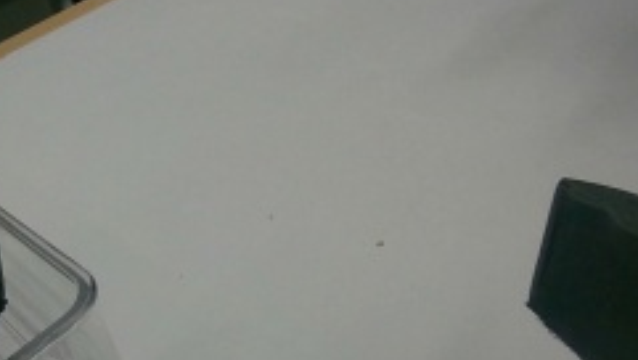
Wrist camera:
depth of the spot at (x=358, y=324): 18.7 cm
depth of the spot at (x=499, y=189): 23.5 cm
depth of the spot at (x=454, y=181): 24.2 cm
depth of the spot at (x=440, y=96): 29.6 cm
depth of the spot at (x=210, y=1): 45.7 cm
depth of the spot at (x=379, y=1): 40.6 cm
